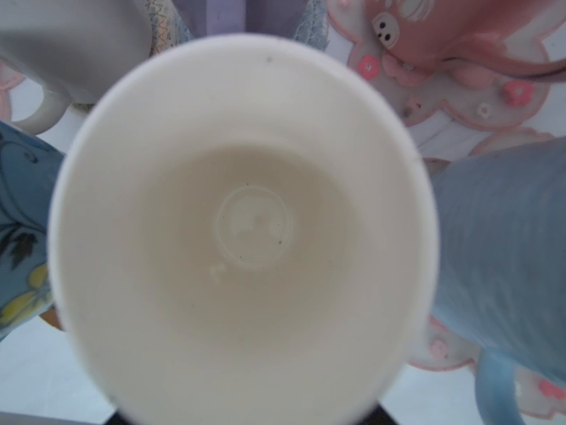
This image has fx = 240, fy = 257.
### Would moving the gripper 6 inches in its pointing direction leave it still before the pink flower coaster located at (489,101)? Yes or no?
No

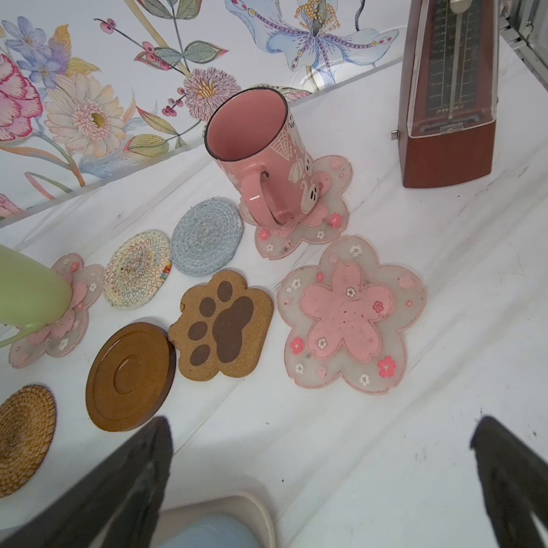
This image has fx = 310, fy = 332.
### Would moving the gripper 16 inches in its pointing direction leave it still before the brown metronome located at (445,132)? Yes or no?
No

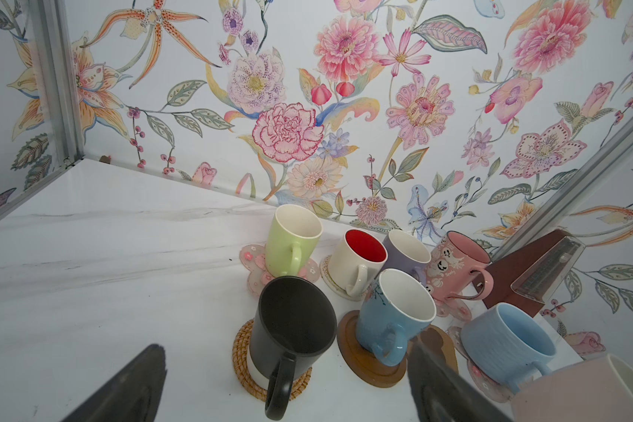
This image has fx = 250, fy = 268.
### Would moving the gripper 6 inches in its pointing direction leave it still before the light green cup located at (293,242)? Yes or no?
Yes

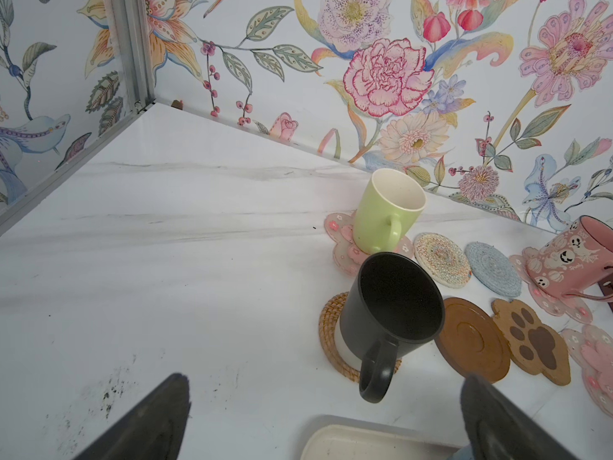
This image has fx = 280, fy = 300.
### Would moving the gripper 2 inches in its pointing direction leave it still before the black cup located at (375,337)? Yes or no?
Yes

